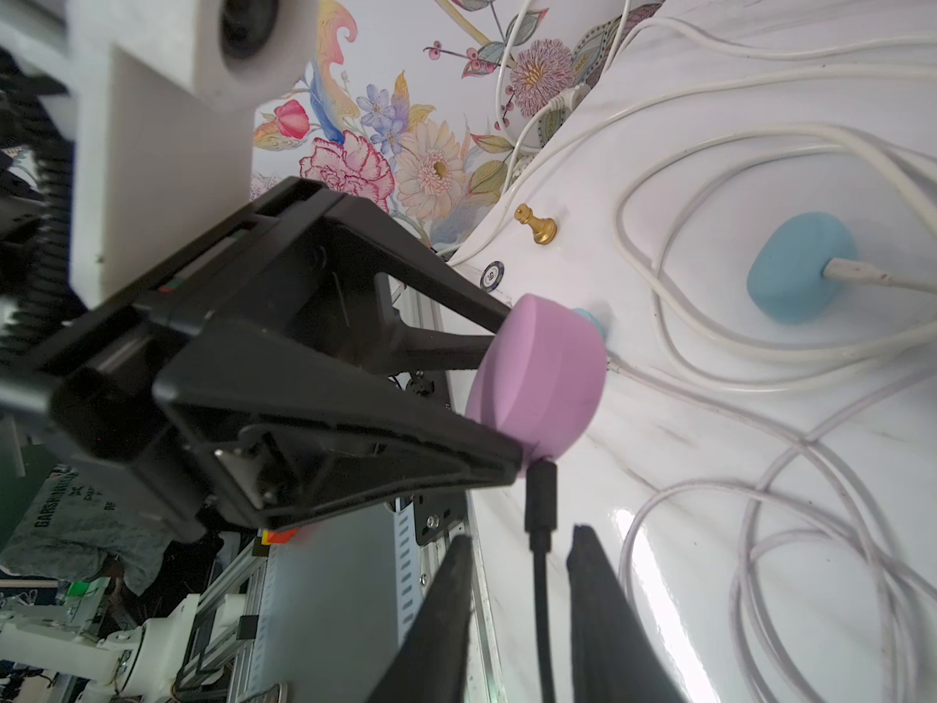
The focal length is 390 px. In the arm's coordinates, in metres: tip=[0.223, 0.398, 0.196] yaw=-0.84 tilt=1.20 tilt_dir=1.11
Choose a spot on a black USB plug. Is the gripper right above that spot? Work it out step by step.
Black USB plug: pixel (541, 493)
Going straight down, the gripper lands at: (742, 594)
Error right in the image ≈ 0.011 m (as if seen from straight overhead; perspective puts the point's pixel left of the landing spot)
Error up in the image ≈ 0.013 m
Image right, in the arm's axes = (cos(yaw), sin(yaw)) = (cos(-0.84), sin(-0.84)) = (0.667, -0.745)
Image up, in the arm's axes = (-sin(yaw), cos(yaw)) = (0.745, 0.667)
Move = error right × image right + error up × image up = 0.011 × (0.667, -0.745) + 0.013 × (0.745, 0.667) = (0.017, 0.000) m
New position = tip + move = (0.223, 0.398) + (0.017, 0.000) = (0.240, 0.398) m
Length of the move = √(0.017² + 0.000²) = 0.017 m
Lined up (within 0.02 m)? 0.017 < 0.02, so yes
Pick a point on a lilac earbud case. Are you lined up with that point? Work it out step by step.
Lilac earbud case: pixel (535, 385)
Going straight down, the gripper lands at: (742, 594)
Error right in the image ≈ 0.022 m (as if seen from straight overhead; perspective puts the point's pixel left of the landing spot)
Error up in the image ≈ 0.032 m
Image right, in the arm's axes = (cos(yaw), sin(yaw)) = (cos(-0.84), sin(-0.84)) = (0.667, -0.745)
Image up, in the arm's axes = (-sin(yaw), cos(yaw)) = (0.745, 0.667)
Move = error right × image right + error up × image up = 0.022 × (0.667, -0.745) + 0.032 × (0.745, 0.667) = (0.039, 0.005) m
New position = tip + move = (0.223, 0.398) + (0.039, 0.005) = (0.262, 0.403) m
Length of the move = √(0.039² + 0.005²) = 0.039 m
Lined up (within 0.02 m)? 0.039 ≥ 0.02, so no
